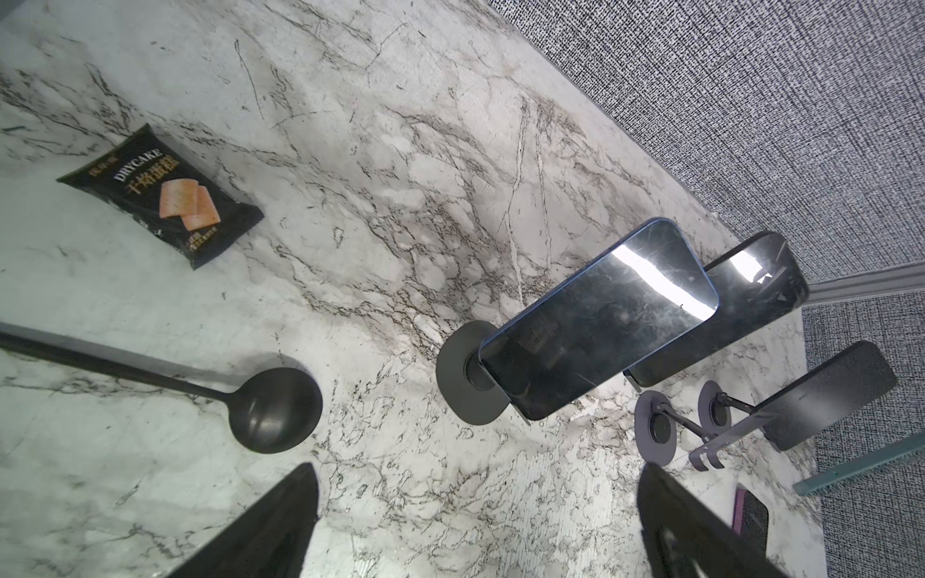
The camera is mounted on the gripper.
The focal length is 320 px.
To put the snack packet at pixel (139, 177) on the opposite side of the phone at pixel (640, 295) in the camera's view, should it be moved right or left? -> right
To move the phone toward the frame edge it is already nearest, should the wrist yaw left or right? -> left
